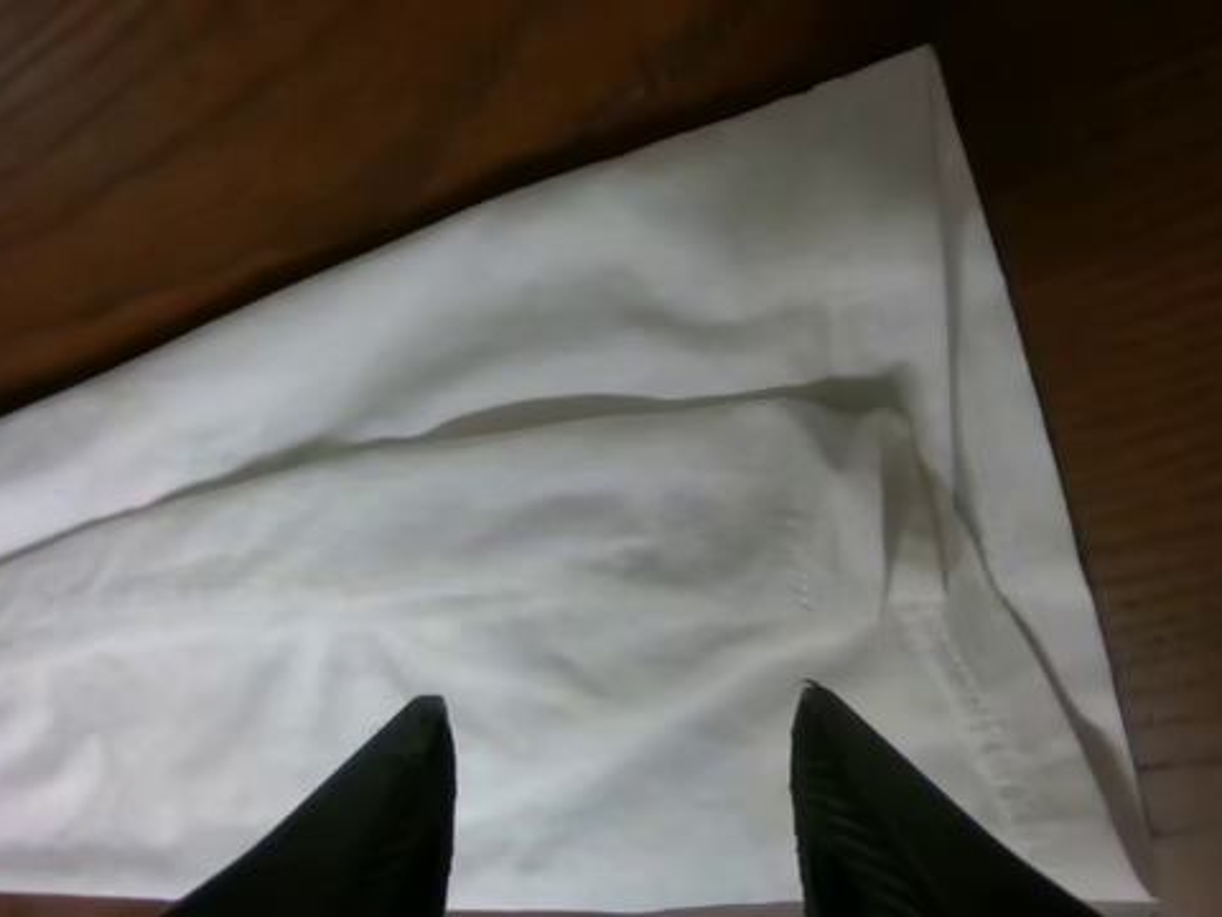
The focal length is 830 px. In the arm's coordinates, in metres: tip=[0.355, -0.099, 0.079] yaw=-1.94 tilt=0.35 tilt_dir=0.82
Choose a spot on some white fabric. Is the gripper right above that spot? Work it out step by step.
White fabric: pixel (599, 469)
Where the gripper would land: (753, 503)
Offset right in the picture ≈ -0.035 m
Offset up in the picture ≈ 0.004 m
Picture right, in the arm's axes = (cos(yaw), sin(yaw)) = (cos(-1.94), sin(-1.94)) = (-0.361, -0.933)
Picture up, in the arm's axes = (-sin(yaw), cos(yaw)) = (0.933, -0.361)
Move = offset right × picture right + offset up × picture up = -0.035 × (-0.361, -0.933) + 0.004 × (0.933, -0.361) = (0.016, 0.031) m
Goal = tip + move = (0.355, -0.099) + (0.016, 0.031) = (0.371, -0.068) m
Distance to move = √(0.016² + 0.031²) = 0.035 m
Lined up (within 0.02 m)? 0.035 ≥ 0.02, so no
